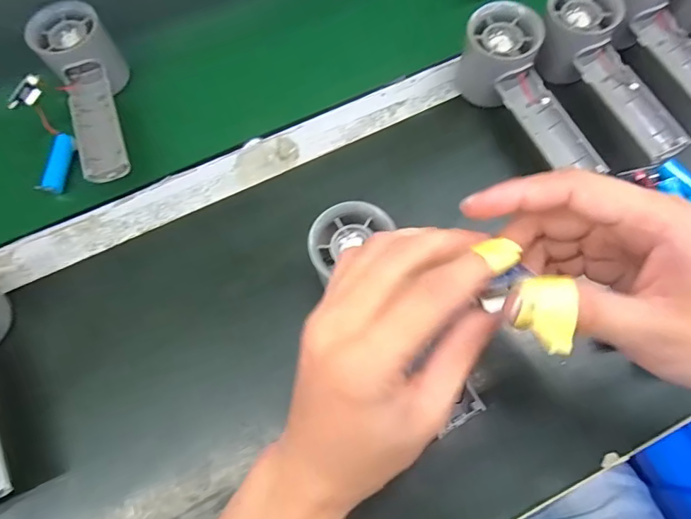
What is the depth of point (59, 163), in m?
0.35
